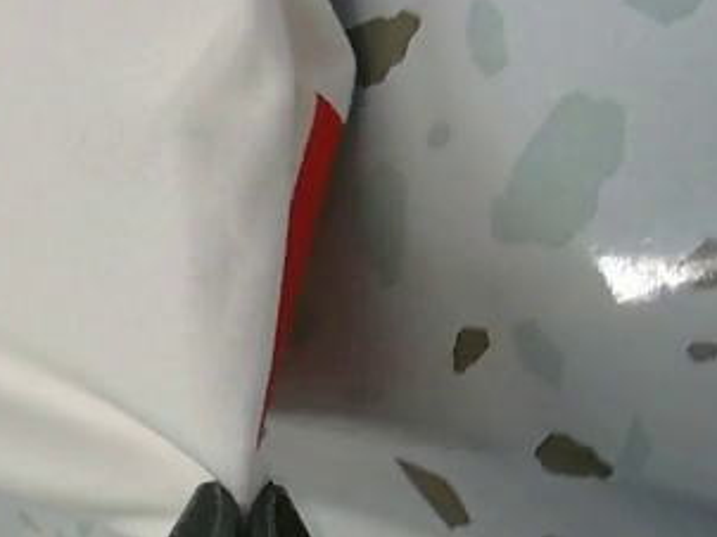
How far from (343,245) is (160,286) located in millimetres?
36

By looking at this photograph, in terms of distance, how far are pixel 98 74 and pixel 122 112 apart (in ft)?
0.036

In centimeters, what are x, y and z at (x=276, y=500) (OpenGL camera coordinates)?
(-1.1, -3.2, -12.5)

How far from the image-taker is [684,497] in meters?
0.143

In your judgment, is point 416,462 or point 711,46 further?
point 416,462

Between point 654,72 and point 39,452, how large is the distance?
0.480 feet

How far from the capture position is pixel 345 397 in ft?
0.613

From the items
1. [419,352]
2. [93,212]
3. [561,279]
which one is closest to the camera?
[561,279]

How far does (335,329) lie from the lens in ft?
0.606

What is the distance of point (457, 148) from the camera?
0.158 metres

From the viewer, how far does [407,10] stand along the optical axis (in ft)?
0.522

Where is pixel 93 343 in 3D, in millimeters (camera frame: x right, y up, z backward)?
(-57, -16, -195)

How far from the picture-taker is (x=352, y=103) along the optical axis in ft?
0.560

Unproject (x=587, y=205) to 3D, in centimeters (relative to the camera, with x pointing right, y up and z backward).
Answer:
(3.3, 0.9, -14.4)

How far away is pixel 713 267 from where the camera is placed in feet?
0.439

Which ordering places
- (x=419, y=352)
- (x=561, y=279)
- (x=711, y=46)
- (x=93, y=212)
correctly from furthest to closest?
(x=93, y=212) → (x=419, y=352) → (x=561, y=279) → (x=711, y=46)

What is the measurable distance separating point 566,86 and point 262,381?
0.227 ft

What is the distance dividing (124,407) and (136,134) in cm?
5.4

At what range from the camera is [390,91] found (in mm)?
164

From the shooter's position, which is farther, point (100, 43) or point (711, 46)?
point (100, 43)

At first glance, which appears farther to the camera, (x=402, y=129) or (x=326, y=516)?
(x=326, y=516)

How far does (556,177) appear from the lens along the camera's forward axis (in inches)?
5.79

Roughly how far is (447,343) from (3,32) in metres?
0.125
